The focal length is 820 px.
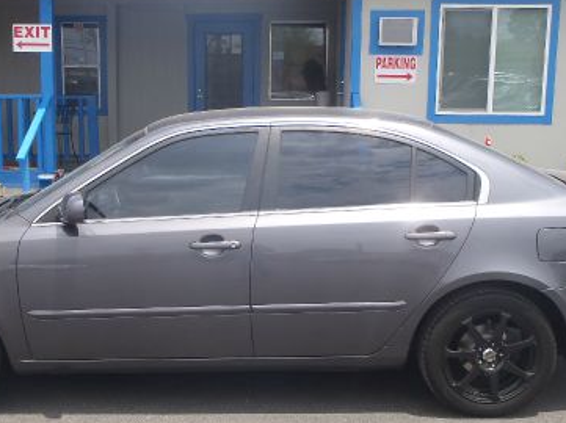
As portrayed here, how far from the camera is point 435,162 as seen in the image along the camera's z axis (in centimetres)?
443

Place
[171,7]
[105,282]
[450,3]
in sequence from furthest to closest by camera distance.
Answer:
[171,7]
[450,3]
[105,282]

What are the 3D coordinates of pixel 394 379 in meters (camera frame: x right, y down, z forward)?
(0.67, 1.02, 4.97)

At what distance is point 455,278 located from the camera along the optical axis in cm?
424

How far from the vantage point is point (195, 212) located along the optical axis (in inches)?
168

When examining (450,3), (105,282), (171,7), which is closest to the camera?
(105,282)

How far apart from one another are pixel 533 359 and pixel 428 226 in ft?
2.92

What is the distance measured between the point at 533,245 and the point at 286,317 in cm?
133

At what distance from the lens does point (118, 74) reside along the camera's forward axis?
1301 cm

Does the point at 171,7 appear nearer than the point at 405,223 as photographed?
No

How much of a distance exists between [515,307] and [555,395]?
803 millimetres

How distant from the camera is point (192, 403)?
453cm

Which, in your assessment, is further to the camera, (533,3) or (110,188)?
(533,3)

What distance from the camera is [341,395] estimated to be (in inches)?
185

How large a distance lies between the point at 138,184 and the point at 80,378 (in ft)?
4.57

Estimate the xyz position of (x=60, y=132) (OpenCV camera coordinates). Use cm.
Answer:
(-345, -123, 1260)

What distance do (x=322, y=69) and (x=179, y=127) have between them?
873 centimetres

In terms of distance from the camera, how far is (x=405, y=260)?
13.9 ft

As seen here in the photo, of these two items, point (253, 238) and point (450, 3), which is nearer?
point (253, 238)

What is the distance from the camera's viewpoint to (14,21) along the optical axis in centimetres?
1309

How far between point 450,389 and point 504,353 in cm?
33

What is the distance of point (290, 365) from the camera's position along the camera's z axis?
4.34m

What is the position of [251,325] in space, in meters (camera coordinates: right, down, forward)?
(-0.16, 0.59, 4.21)
